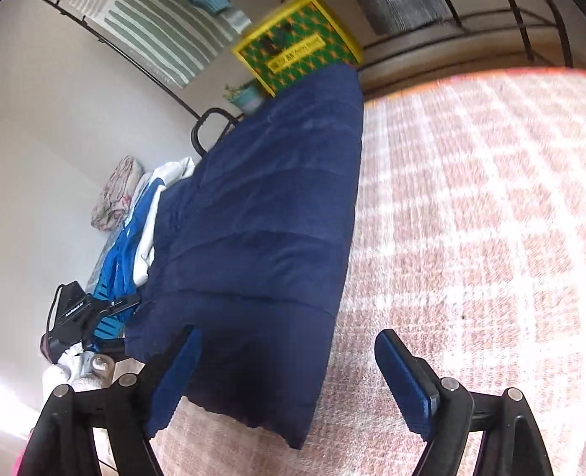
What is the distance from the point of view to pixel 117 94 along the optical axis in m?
1.257

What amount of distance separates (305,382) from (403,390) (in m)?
0.074

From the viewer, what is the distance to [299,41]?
0.605 m

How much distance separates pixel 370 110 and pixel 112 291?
0.574 m

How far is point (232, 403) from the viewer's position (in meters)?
0.140

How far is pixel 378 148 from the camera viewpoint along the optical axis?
9.91 inches

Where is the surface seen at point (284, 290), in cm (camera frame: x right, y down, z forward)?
(-0.5, 3.4, 16.2)

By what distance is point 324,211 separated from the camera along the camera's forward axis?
189mm

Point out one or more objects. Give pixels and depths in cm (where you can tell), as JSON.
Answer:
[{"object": "navy jacket", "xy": [266, 227]}, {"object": "folded floral blanket", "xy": [115, 194], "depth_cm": 162.2}, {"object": "small potted plant", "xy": [243, 95], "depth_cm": 86.4}]

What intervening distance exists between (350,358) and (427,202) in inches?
5.11

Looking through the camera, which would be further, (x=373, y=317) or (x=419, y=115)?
(x=419, y=115)

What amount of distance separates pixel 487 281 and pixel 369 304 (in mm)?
84

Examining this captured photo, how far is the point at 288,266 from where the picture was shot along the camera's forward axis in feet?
0.557

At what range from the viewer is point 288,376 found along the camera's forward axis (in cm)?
13.4

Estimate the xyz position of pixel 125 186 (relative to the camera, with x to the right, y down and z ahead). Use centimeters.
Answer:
(-132.4, -43.5, 169.8)

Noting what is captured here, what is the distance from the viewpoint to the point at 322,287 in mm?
162

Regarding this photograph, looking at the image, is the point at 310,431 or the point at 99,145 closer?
the point at 310,431

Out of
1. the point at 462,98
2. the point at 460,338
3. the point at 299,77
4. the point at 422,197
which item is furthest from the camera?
the point at 299,77
